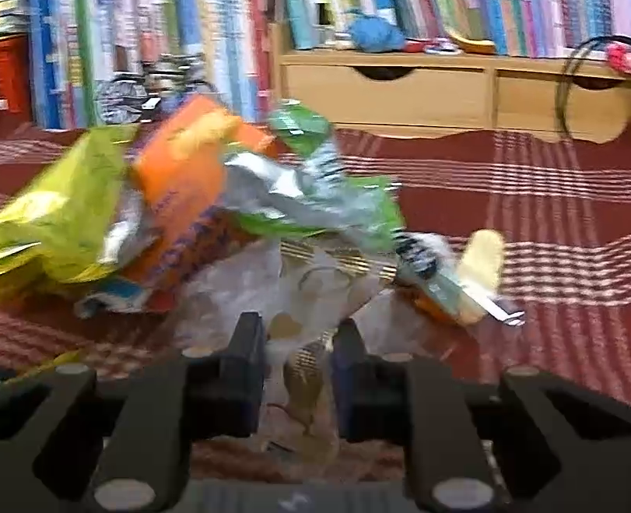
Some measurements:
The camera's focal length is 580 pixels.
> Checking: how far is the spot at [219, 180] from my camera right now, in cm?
31.5 cm
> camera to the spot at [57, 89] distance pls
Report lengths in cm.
72.9 cm
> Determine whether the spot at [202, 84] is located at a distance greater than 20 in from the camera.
Yes
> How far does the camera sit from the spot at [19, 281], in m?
0.287 m
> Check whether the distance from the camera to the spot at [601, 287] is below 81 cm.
Yes
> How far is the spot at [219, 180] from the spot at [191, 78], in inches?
18.1 in
